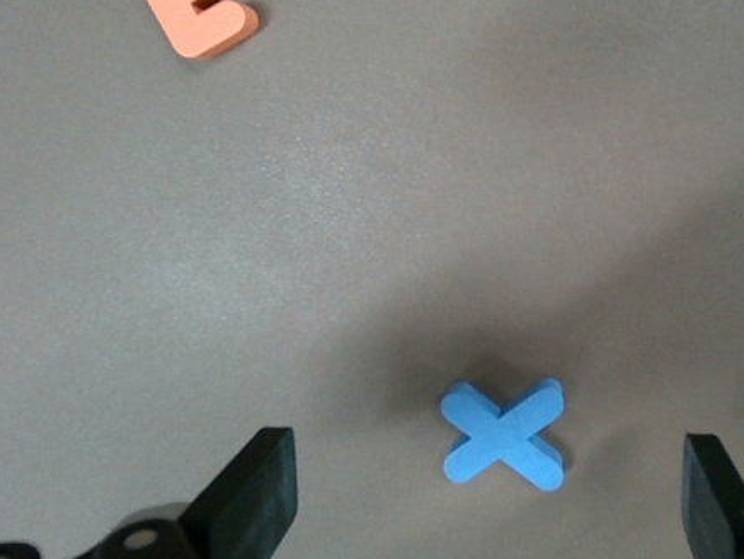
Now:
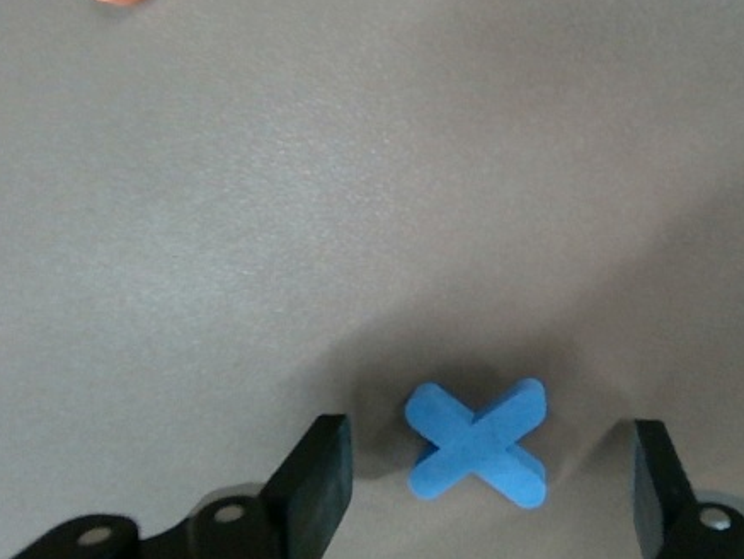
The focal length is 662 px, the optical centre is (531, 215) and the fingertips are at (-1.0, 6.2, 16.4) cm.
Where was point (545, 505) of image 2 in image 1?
[562, 488]
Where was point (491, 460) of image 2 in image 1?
[515, 449]
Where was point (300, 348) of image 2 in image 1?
[350, 352]
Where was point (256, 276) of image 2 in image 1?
[312, 290]
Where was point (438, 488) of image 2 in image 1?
[469, 473]
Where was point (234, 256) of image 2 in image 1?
[294, 272]
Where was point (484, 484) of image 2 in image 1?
[509, 470]
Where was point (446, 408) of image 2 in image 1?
[477, 404]
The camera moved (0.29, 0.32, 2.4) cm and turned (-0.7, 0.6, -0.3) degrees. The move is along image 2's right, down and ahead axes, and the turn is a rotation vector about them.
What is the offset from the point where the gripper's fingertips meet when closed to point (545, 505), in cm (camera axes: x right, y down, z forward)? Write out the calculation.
Match in image 1: (562, 488)
Lens distortion: small
Corrected for the turn = (562, 488) rotated by (0.7, -0.6, 0.3) degrees = (554, 479)
Parallax in y = 479 − 505 = -26 px
Pixels from centre = 479 − 215 = 264 px
Depth = (focal length × move down − pixels from centre × move ahead) ÷ parallax = (662 × 0.32 − 264 × 2.4) ÷ (-26) = (211.84 − 633.6) ÷ (-26) = -421.76 ÷ (-26) = 16.2 cm
Right of the camera = (x − centre x) × depth ÷ focal length = (545 − 531) × 16.2 ÷ 662 = 0.3 cm
Down from the camera = (y − centre y) × depth ÷ focal length = (505 − 215) × 16.2 ÷ 662 = 7.1 cm
From the fingertips = (right, down, depth) − fingertips = (0.3, 7.1, 16.2) − (-1.0, 6.2, 16.4) = (1.3, 0.9, -0.2) cm
Between the fingers? yes
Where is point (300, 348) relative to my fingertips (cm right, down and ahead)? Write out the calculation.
Match in image 1: (350, 352)
Lens distortion: small
Corrected for the turn = (350, 352) rotated by (0.7, -0.6, 0.3) degrees = (342, 343)
Parallax in x = 342 − 300 = 42 px
Pixels from centre = 342 − 531 = -189 px
Depth = (focal length × move right − pixels from centre × move ahead) ÷ parallax = (662 × 0.29 − (-189) × 2.4) ÷ 42 = (191.98 − (-453.6)) ÷ 42 = 645.58 ÷ 42 = 15.4 cm
Right of the camera = (x − centre x) × depth ÷ focal length = (300 − 531) × 15.4 ÷ 662 = -5.4 cm
Down from the camera = (y − centre y) × depth ÷ focal length = (348 − 215) × 15.4 ÷ 662 = 3.1 cm
From the fingertips = (right, down, depth) − fingertips = (-5.4, 3.1, 15.4) − (-1.0, 6.2, 16.4) = (-4.4, -3.1, -1.0) cm
Between the fingers? no
